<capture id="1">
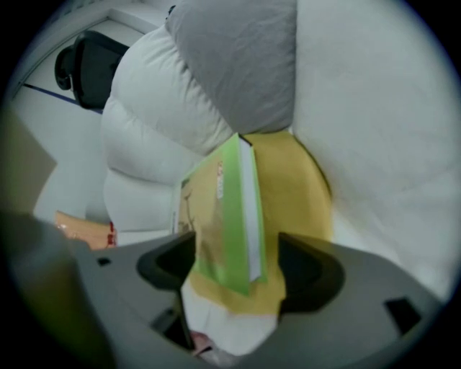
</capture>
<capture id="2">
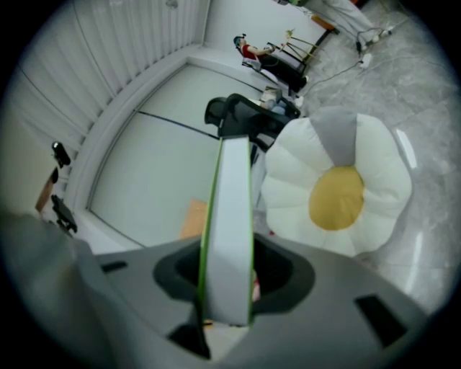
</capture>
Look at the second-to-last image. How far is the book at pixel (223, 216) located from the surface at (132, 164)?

28.9 cm

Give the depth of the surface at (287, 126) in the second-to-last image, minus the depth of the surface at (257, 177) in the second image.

-109.2 cm

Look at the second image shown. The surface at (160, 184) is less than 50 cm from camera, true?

No

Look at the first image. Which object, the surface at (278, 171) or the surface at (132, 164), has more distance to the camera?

The surface at (132, 164)

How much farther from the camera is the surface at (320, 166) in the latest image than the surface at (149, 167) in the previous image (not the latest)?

28.2 cm

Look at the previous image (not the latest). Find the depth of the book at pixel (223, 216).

9.8 cm

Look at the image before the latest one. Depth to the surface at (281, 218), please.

10.8 cm

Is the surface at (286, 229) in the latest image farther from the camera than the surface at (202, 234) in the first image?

Yes

